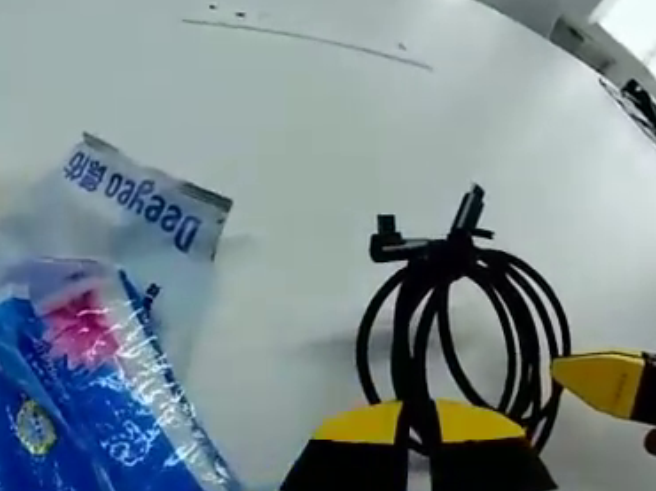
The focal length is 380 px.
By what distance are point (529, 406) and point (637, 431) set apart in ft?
0.460

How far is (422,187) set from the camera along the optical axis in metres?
0.261

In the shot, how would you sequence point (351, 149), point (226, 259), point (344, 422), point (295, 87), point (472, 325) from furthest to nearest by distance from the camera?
point (295, 87), point (351, 149), point (472, 325), point (226, 259), point (344, 422)

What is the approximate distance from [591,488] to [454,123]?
0.332 metres

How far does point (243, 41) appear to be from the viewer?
0.303 metres

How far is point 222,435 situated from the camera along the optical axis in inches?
5.34

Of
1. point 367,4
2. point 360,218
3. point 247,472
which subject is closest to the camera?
point 247,472

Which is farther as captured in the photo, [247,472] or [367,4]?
[367,4]

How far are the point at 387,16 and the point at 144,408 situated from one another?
534 mm

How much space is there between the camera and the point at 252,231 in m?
0.197

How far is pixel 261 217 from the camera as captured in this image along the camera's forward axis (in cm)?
20.4

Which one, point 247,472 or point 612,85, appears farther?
point 612,85

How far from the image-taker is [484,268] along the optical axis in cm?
15.9

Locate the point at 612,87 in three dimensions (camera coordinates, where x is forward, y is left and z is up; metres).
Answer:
(1.052, -1.068, 0.631)

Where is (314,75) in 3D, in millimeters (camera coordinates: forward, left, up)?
(303, 17, 146)

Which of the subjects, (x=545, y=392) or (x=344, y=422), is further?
(x=545, y=392)

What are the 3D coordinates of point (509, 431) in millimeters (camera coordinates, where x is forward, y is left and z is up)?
(76, -42, -47)

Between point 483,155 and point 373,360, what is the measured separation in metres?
0.234

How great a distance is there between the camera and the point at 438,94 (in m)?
0.360

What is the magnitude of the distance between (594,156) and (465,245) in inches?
18.95

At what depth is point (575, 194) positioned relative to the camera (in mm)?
348

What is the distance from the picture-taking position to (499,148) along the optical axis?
33.9cm

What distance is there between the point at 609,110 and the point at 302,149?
0.940m
